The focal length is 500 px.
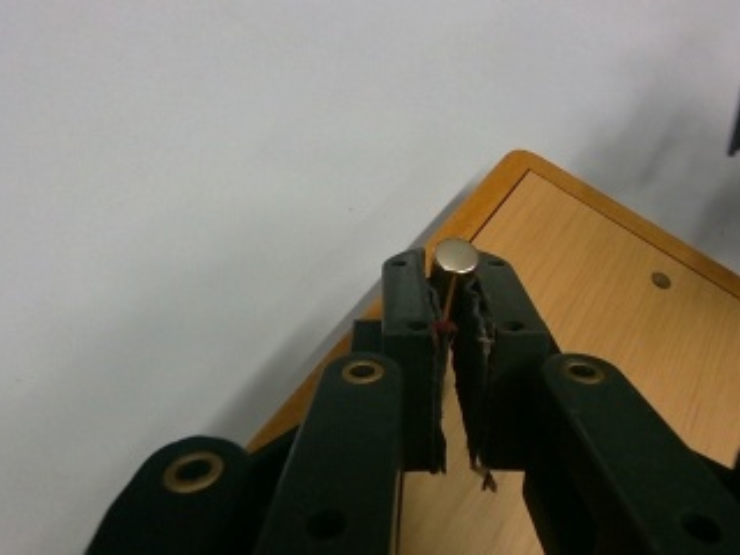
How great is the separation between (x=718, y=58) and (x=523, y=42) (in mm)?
113

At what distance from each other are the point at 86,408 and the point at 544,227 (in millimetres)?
128

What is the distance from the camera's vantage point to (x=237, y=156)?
171mm

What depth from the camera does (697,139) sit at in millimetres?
215

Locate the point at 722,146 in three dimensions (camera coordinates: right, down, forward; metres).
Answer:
(0.157, -0.058, 0.215)

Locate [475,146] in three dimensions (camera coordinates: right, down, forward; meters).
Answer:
(0.040, -0.050, 0.190)

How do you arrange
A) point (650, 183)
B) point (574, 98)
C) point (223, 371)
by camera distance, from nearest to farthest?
point (223, 371) < point (650, 183) < point (574, 98)

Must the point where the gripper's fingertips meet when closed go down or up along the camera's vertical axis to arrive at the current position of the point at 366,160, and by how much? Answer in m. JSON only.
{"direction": "up", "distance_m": 0.043}

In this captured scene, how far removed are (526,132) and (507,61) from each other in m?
0.047

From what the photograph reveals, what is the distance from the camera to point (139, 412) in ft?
0.401

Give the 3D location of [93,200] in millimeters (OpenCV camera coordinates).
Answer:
(-82, -23, 153)

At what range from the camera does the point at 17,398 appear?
120 mm

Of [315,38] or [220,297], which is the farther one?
[315,38]

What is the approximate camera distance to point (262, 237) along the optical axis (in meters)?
0.154

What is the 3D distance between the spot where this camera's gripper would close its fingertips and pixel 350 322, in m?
0.040

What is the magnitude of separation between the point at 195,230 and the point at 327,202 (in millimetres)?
41

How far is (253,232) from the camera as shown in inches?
6.09

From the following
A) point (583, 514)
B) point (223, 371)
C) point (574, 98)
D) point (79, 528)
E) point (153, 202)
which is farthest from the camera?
point (574, 98)

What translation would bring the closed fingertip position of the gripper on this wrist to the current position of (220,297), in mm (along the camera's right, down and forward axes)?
(-57, 3, 31)

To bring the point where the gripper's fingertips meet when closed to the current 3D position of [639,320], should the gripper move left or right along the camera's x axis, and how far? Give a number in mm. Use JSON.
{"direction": "right", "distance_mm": 57}

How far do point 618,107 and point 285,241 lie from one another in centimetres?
16.5

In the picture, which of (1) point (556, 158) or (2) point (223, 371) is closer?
(2) point (223, 371)

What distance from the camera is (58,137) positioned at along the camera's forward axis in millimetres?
164

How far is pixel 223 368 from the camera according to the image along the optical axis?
131mm

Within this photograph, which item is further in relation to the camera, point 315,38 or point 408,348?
point 315,38

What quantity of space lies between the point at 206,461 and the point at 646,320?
121 millimetres

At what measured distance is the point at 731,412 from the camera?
0.393ft
